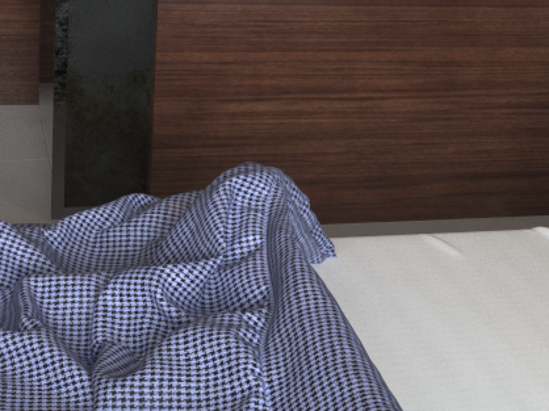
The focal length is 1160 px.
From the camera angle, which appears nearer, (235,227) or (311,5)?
(235,227)

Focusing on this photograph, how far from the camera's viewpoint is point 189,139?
3.26 metres

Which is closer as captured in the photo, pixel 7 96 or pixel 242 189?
pixel 242 189

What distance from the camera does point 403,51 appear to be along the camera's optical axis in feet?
10.9

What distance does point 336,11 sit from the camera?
323 centimetres

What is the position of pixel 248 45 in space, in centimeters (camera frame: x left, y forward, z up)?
(7, 320, 44)

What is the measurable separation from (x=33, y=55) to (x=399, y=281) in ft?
8.39

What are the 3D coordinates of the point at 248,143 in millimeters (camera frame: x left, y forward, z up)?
(73, 3312, 177)

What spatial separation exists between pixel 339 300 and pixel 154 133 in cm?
134

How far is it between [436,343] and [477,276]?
28cm

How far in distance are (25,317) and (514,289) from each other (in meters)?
0.90

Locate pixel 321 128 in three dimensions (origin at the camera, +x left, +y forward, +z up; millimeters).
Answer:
(-134, 3351, 224)

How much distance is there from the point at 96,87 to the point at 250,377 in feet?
6.20

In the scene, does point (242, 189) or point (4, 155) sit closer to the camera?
point (242, 189)

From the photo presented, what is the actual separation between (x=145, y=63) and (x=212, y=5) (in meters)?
0.27

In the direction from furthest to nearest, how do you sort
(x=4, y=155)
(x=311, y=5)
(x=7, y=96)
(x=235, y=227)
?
(x=7, y=96) → (x=4, y=155) → (x=311, y=5) → (x=235, y=227)

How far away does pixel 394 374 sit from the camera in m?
1.80

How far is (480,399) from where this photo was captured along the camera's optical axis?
1751 mm

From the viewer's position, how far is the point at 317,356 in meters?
1.48

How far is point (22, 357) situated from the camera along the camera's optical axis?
1591mm

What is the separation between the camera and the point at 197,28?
10.3 ft

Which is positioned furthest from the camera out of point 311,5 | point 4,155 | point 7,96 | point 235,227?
point 7,96

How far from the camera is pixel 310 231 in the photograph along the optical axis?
7.02 ft
